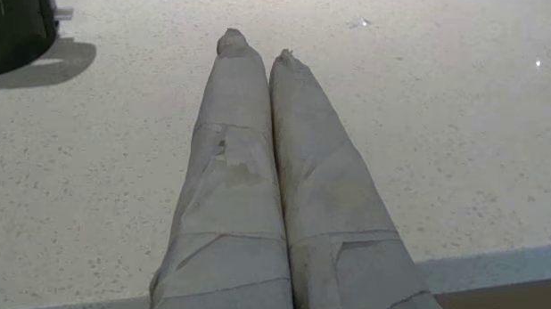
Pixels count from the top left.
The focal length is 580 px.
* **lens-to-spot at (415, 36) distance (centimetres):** 57.8
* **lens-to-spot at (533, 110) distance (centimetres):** 49.8
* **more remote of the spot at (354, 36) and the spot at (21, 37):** spot at (354, 36)
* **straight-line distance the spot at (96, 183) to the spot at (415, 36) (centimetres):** 34.4
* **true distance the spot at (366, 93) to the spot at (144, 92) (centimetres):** 18.9
